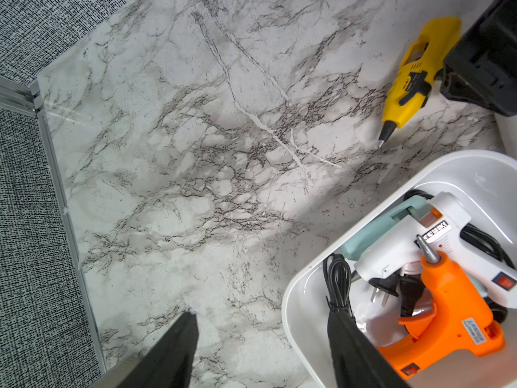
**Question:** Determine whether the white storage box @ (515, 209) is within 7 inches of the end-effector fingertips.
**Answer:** No.

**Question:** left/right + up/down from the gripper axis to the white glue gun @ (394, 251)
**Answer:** 4.8 inches to the right, then 1.6 inches down.

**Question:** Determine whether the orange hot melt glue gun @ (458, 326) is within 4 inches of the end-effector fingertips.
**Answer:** No.

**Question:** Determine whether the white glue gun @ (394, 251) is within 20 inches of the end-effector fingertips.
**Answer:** Yes.

